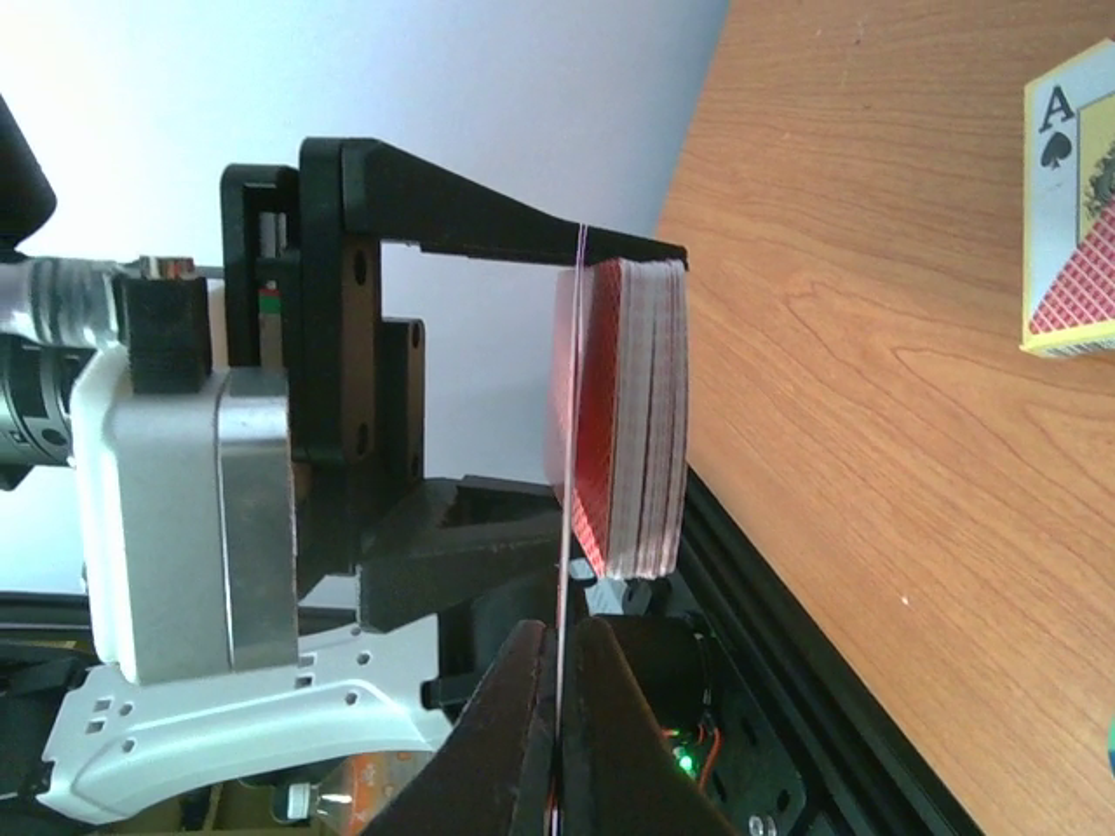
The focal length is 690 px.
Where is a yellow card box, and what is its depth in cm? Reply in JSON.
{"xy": [1070, 103], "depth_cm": 20.7}
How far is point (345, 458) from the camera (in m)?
0.151
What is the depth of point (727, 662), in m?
0.349
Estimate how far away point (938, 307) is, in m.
0.268
